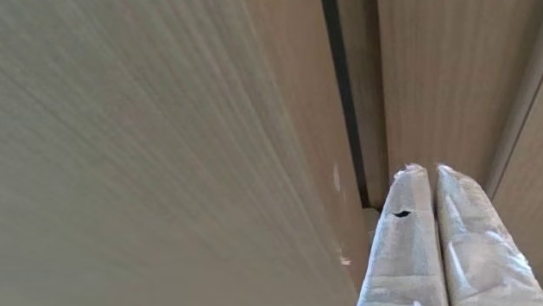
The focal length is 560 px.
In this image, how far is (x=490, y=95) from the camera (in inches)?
8.65

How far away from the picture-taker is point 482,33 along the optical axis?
0.188 metres

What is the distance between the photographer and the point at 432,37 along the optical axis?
194 mm

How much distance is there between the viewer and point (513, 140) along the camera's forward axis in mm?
237

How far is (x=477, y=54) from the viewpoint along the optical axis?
199mm

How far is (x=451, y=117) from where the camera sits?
23.8 centimetres

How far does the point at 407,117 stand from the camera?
24.3cm

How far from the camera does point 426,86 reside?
221mm
